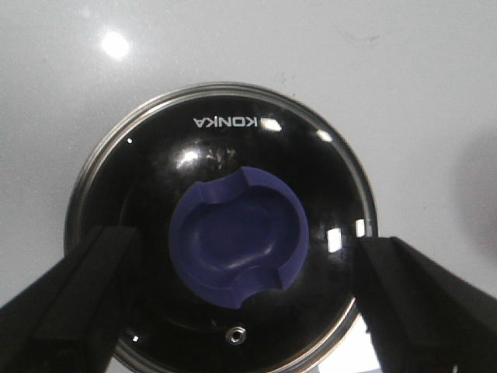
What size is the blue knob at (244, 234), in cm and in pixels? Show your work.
Physical size ≈ 6.0 cm
Edges: (173, 263), (303, 210)
Size in the image = √((303 − 173)² + (263 − 210)²) = 140 px
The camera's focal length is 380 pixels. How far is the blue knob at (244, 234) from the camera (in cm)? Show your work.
Distance = focal length × physical size ÷ size in the image = 380 × 6.0 ÷ 140 = 16.3 cm
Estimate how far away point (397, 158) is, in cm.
32.6
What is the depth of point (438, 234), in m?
0.32
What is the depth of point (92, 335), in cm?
7.4
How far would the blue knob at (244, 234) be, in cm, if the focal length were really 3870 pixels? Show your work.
Distance = focal length × physical size ÷ size in the image = 3870 × 6.0 ÷ 140 = 165.9 cm
